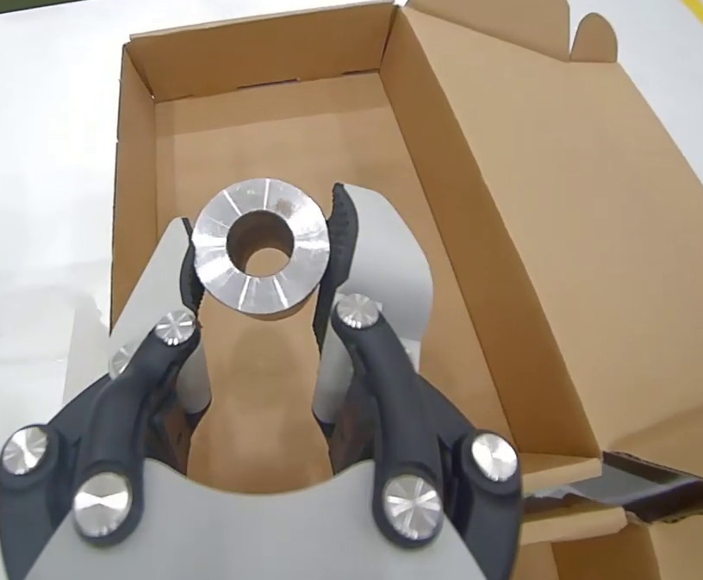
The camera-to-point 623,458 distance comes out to 20.3 cm.
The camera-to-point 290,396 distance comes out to 25.9 cm.
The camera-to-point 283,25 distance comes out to 28.8 cm.
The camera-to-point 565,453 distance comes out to 22.5 cm.
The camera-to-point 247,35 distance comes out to 28.8 cm.
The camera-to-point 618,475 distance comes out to 20.6 cm.
